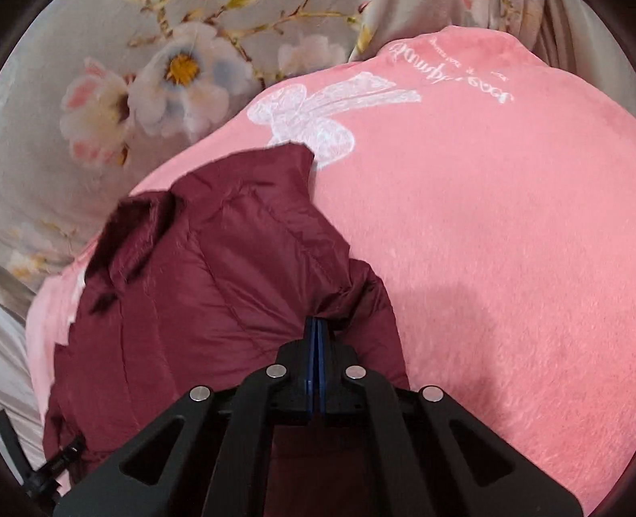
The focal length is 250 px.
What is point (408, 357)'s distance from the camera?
101 millimetres

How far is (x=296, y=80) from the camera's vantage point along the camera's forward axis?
35.5cm

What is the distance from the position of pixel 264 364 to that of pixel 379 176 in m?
0.145

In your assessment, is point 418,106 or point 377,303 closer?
point 377,303

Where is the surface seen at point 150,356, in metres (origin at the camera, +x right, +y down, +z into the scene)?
(-0.119, 0.070, 0.136)

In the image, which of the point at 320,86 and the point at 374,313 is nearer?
the point at 374,313

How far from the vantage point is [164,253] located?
18.2 cm

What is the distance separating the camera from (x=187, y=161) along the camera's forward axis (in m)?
0.351

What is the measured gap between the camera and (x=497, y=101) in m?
0.169

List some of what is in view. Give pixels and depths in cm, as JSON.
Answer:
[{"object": "pink blanket", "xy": [478, 239], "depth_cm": 11.5}]

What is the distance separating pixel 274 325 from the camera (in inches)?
4.73

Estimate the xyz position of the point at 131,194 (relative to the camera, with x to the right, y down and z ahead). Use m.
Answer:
(-0.388, -0.134, 0.393)

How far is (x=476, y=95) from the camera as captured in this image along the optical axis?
0.185 m

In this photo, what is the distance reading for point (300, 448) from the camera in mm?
82

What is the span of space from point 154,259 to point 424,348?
0.713ft

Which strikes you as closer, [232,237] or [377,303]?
[377,303]

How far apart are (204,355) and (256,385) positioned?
0.233 feet

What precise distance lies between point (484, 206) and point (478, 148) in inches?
2.52
